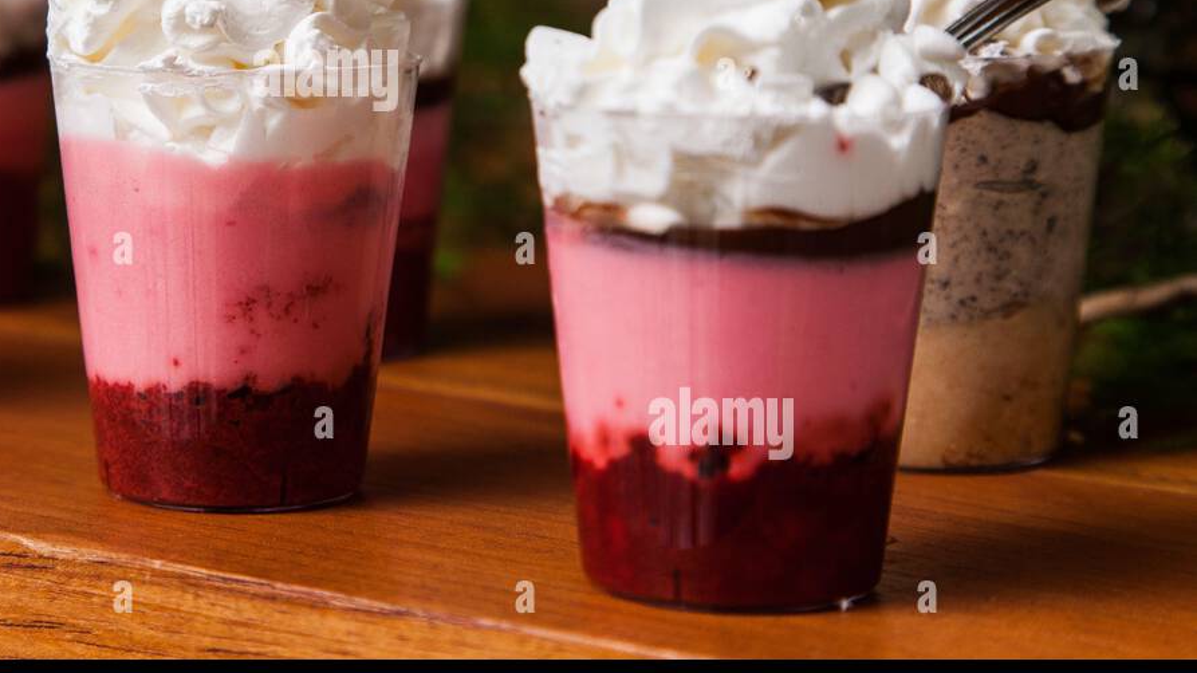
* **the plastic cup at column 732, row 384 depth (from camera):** 504 millimetres.
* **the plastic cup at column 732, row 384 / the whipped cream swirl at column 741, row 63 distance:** 49 millimetres.
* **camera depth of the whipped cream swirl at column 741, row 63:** 506 millimetres.
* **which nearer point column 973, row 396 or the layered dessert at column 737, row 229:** The layered dessert at column 737, row 229.
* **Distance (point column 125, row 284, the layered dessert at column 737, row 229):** 119 millimetres.
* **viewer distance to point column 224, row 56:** 554 millimetres.
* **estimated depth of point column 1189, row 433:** 631 millimetres.
